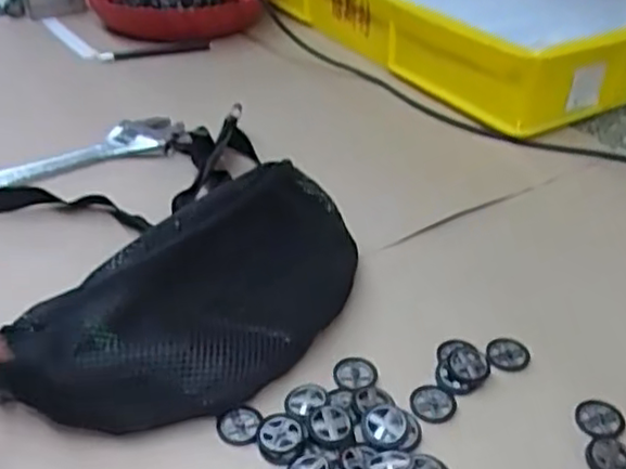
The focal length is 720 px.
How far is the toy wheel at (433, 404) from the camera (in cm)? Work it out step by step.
Opposite edges: (410, 404), (457, 404)
Physical size ≈ 2.9 cm
Size in pixels = 457 − 410 = 47 px
Depth = focal length × physical size ÷ size in pixels = 720 × 2.9 ÷ 47 = 44.4 cm
